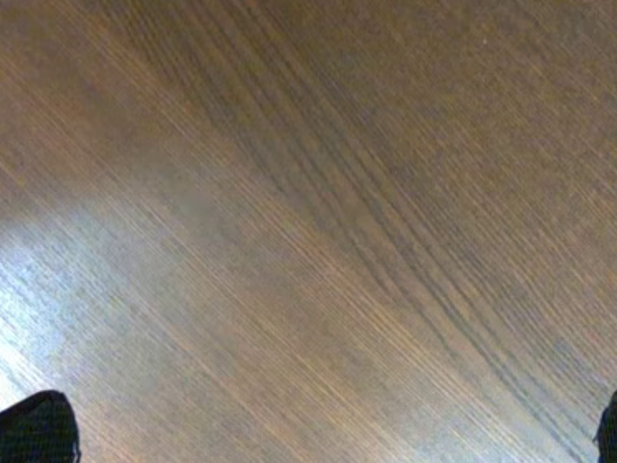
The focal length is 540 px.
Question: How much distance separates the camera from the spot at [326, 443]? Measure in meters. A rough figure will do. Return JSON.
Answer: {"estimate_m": 0.28}

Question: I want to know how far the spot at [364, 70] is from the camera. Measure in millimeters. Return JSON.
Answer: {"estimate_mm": 229}

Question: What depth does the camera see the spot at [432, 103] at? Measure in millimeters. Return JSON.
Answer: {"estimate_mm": 225}

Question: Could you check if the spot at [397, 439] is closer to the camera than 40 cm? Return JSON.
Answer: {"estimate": true}

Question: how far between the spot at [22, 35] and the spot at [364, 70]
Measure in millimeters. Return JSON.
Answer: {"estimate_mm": 168}

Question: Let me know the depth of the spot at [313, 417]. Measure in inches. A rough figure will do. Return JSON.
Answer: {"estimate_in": 11}

